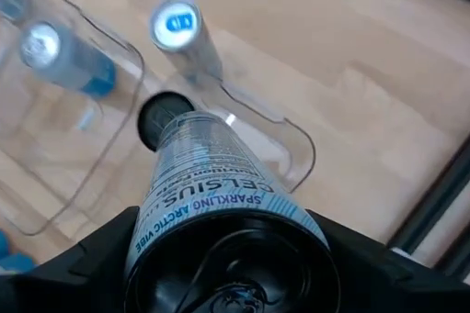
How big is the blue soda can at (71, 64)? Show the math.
Physical size ≈ 12.9 cm
Endpoints: (24, 30), (110, 93)
Apparent size = √((110 − 24)² + (93 − 30)²) = 107 px
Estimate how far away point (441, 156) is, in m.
0.34
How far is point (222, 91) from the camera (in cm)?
39.9
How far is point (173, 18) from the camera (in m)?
0.28
